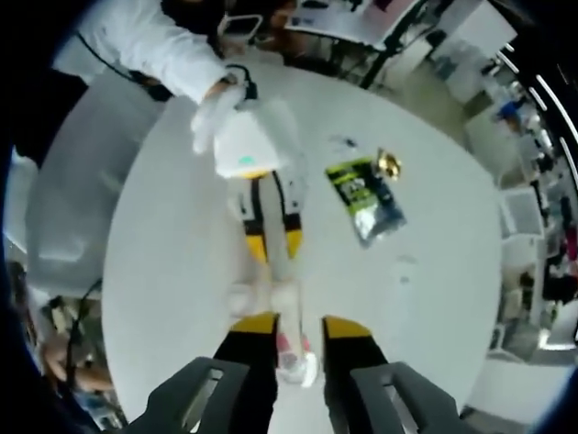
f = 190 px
The spot at <254, 189> appears at a camera distance of 0.220m.
The distance separating the spot at <254, 189> and the spot at <438, 105> is roughly 2.762m.
Between the spot at <189, 339> and the spot at <438, 105>, the one lying at greater depth is the spot at <438, 105>.
From the camera's viewpoint, the farther of the spot at <287, 238> and the spot at <344, 273> is the spot at <344, 273>.
